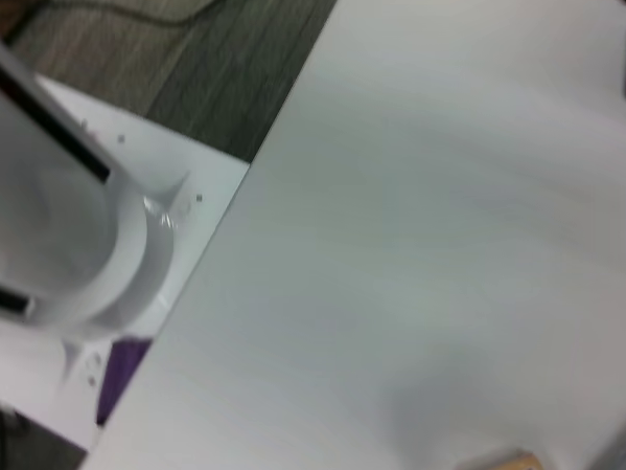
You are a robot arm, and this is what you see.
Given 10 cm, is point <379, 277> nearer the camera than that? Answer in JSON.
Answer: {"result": false}
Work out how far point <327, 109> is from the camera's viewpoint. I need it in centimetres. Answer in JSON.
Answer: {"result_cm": 26.9}
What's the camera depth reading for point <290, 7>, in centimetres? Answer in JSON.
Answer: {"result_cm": 119.8}
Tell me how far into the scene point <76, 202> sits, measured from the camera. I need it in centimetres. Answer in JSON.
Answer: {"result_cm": 60.9}
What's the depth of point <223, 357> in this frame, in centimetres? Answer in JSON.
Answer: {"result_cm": 24.2}
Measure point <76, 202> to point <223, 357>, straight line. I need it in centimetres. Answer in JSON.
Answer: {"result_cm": 42.1}
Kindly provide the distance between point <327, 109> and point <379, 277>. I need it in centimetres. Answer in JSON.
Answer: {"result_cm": 7.6}
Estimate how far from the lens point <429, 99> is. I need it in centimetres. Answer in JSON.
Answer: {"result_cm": 26.6}
